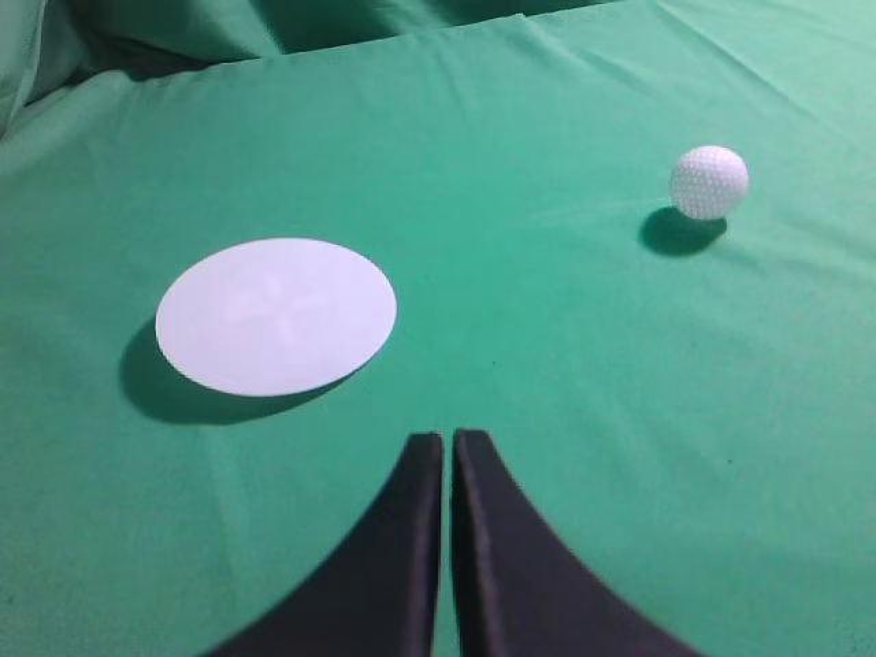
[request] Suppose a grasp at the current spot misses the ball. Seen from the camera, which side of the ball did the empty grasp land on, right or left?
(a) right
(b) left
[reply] (b) left
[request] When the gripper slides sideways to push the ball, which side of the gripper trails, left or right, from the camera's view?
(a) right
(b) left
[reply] (b) left
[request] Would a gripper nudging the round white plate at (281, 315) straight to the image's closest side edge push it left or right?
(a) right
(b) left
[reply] (b) left
